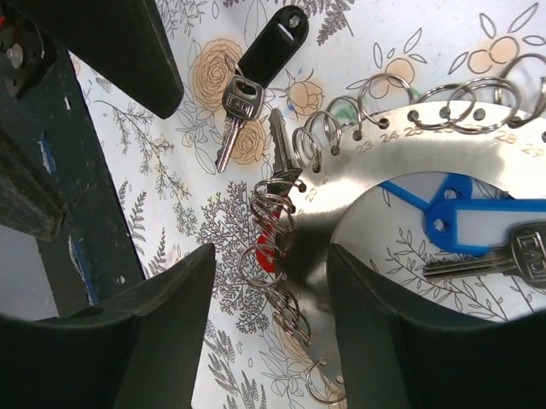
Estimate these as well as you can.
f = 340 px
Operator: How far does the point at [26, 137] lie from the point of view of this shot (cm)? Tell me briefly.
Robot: About 29.9 cm from the camera.
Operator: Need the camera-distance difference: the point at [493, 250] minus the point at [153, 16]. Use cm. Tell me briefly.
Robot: 2.7 cm behind.
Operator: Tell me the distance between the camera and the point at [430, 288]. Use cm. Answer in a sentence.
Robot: I'd say 14.1 cm.
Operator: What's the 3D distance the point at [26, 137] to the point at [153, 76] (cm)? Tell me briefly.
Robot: About 26.5 cm.
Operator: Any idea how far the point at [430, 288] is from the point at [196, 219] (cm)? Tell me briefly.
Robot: Around 13.2 cm, point to point.
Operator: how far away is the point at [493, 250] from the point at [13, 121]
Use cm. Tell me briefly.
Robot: Close to 38.5 cm.
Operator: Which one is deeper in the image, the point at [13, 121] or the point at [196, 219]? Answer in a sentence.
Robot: That's the point at [13, 121].
